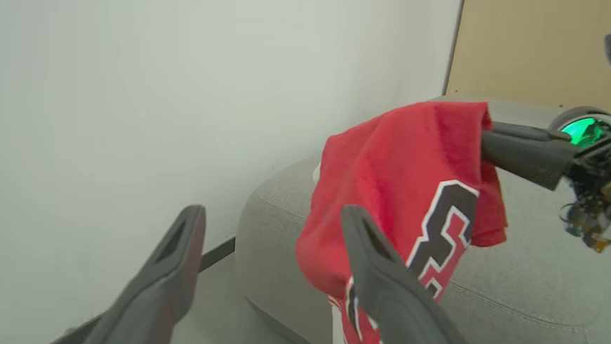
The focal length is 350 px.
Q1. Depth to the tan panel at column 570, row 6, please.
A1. Depth: 1687 mm.

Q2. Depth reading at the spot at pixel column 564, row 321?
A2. I'd say 383 mm.

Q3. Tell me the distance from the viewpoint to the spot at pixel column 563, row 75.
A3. Roughly 1773 mm from the viewpoint.

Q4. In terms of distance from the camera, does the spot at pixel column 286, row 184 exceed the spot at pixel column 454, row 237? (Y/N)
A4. Y.

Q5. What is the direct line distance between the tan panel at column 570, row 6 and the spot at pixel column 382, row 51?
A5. Straight line: 1041 mm.

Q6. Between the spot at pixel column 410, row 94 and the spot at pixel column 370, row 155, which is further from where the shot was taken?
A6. The spot at pixel column 410, row 94 is further.

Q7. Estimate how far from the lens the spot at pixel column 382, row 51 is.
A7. The spot at pixel column 382, row 51 sits about 1396 mm away.

